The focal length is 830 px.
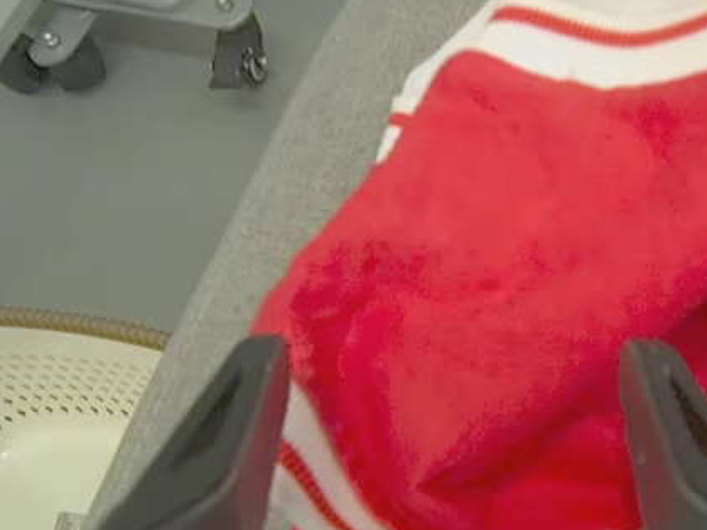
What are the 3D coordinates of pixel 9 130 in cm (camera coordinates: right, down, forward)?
(-33.4, -13.1, 84.6)

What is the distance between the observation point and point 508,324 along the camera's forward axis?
0.11 meters

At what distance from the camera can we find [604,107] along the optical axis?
0.13 meters

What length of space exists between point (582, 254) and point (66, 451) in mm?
604

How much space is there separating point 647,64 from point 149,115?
0.73 metres

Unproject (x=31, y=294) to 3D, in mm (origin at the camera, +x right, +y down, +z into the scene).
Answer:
(-276, 26, 738)

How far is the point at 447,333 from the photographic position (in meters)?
0.11

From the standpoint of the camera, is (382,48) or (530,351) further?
(382,48)

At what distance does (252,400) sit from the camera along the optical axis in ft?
0.31

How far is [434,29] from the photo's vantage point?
0.924 feet

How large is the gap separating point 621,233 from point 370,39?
0.20 meters

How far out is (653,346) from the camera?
0.10m

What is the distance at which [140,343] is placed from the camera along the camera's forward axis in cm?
51.9

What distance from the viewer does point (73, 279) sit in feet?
2.41

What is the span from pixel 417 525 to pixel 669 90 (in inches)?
2.96

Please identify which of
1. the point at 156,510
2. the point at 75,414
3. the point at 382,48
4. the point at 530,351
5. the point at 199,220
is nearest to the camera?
the point at 156,510

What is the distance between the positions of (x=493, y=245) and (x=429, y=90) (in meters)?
0.04

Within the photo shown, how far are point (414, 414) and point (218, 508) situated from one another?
0.04 meters

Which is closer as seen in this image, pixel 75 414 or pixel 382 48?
pixel 382 48

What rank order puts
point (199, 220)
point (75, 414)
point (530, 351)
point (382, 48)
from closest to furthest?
1. point (530, 351)
2. point (382, 48)
3. point (75, 414)
4. point (199, 220)

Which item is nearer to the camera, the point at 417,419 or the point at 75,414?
the point at 417,419

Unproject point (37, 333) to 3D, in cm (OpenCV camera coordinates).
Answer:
(-19.8, 4.4, 53.9)

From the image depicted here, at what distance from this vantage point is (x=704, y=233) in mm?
109
